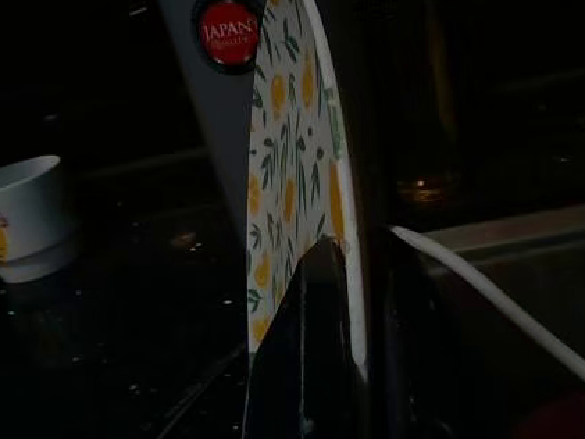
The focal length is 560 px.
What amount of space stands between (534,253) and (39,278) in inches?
15.01

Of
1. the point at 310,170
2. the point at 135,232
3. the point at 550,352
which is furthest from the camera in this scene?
the point at 135,232

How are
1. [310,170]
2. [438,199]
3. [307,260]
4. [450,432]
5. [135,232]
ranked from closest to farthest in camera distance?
[450,432], [307,260], [310,170], [438,199], [135,232]

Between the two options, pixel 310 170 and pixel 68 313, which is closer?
pixel 310 170

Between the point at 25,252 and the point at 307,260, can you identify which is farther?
the point at 25,252

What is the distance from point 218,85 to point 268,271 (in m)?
0.157

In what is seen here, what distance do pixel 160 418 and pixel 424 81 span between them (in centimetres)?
26.8

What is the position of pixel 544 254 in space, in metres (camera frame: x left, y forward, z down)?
(-0.174, 0.388, 0.024)

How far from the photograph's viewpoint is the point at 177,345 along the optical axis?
33.6cm

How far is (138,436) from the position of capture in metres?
0.276

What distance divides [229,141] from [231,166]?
0.019 meters

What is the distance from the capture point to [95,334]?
0.370 metres

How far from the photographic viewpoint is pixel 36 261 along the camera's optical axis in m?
0.457

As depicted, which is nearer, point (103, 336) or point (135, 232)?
point (103, 336)

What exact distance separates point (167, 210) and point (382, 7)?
0.270 meters

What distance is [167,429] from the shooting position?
10.79 inches

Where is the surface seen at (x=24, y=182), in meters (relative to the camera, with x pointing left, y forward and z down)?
(0.206, 0.436, -0.029)

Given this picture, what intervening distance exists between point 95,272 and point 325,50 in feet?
1.269

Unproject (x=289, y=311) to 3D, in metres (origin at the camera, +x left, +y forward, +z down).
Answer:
(0.000, 0.080, 0.013)

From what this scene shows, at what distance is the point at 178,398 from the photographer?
0.294m

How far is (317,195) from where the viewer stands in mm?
135

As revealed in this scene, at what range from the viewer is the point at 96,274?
44.9 cm

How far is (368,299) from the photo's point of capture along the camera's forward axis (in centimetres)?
8.1
